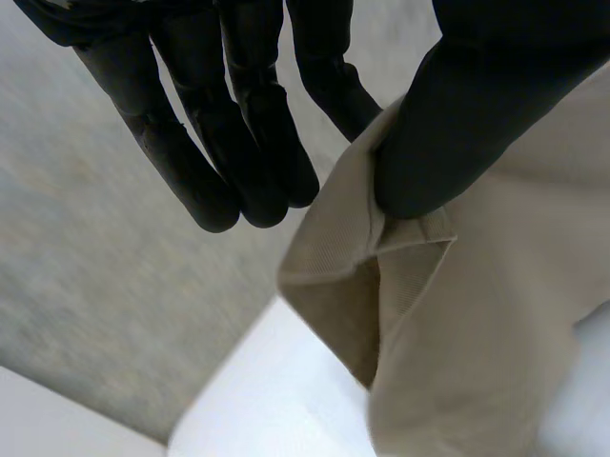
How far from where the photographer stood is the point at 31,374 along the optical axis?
1.956 feet

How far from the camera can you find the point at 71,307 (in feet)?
1.98

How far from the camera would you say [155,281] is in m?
0.65

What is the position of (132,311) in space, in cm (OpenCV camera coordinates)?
(-29.7, 13.8, 63.9)

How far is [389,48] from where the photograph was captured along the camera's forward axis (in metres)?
0.75

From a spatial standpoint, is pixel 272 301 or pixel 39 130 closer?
pixel 39 130

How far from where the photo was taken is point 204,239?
2.183 ft

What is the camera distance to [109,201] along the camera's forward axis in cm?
60.3

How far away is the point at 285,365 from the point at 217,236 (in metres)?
0.26

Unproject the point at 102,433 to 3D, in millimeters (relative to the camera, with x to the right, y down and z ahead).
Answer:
(-332, 330, 605)

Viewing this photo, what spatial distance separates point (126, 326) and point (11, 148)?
1.068 ft

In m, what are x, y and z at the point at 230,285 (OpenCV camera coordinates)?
(-0.140, 0.099, 0.694)

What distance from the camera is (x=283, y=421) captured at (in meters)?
0.48

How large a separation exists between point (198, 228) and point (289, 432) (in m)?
0.36

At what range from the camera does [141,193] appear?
2.032ft

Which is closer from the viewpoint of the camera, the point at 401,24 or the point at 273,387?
the point at 273,387

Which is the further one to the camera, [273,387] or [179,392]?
[179,392]

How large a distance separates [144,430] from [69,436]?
138mm

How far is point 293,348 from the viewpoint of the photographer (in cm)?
57.4

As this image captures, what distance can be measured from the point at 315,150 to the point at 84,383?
57.8 cm

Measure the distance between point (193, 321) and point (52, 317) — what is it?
219 mm
